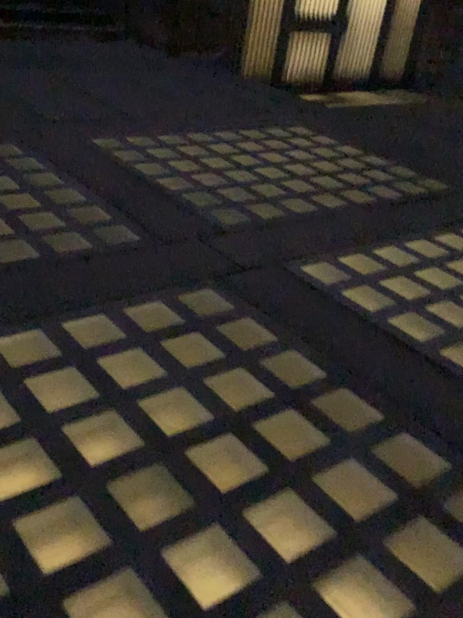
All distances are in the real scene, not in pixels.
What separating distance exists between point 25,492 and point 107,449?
28 centimetres

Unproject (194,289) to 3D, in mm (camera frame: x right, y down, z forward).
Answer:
(-158, -84, 3018)

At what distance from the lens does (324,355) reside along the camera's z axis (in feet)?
8.92

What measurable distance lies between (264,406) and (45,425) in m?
0.72

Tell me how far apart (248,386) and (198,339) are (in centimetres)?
32

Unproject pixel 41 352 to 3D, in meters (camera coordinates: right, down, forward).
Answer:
(-0.66, 0.15, 2.44)

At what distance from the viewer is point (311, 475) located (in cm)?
212

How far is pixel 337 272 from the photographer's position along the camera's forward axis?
3374mm

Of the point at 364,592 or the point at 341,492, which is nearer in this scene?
the point at 364,592

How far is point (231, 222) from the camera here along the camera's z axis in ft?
12.3

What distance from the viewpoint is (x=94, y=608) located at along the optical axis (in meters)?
1.62

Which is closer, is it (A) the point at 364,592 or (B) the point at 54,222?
(A) the point at 364,592

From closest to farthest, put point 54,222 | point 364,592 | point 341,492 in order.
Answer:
point 364,592
point 341,492
point 54,222

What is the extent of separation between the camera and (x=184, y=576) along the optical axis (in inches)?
69.0

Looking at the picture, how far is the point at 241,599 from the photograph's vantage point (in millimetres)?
1697

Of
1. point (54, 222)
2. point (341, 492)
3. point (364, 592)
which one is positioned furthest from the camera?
point (54, 222)

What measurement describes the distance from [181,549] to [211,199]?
8.20 feet

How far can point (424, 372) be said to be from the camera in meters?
2.72

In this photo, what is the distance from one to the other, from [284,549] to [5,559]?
695 millimetres

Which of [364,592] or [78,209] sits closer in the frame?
[364,592]

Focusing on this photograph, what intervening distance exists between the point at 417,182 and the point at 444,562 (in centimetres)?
342

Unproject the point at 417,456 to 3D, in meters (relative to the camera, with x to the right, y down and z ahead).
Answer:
(0.58, 0.46, 2.28)

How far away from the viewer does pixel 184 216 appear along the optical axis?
12.2 ft
